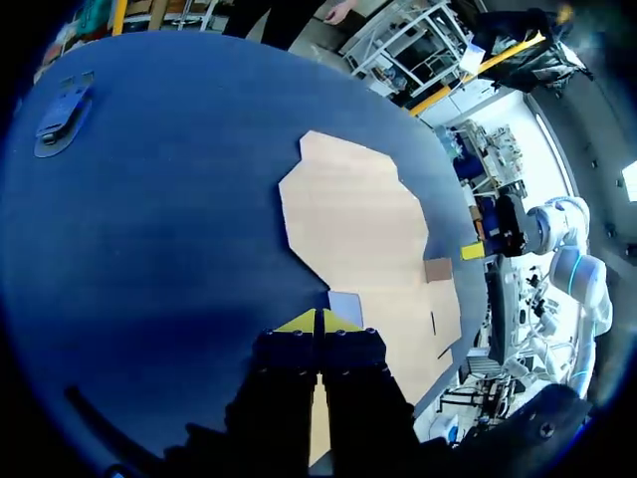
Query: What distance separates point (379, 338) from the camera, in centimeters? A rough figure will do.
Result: around 8 centimeters
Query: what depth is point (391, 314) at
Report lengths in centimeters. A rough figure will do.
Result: around 23 centimeters
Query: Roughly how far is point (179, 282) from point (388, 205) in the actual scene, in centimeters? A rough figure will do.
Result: around 26 centimeters
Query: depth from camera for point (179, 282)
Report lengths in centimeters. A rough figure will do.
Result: around 12 centimeters
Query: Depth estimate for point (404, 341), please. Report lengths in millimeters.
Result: around 230 millimeters
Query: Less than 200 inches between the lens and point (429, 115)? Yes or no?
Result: yes
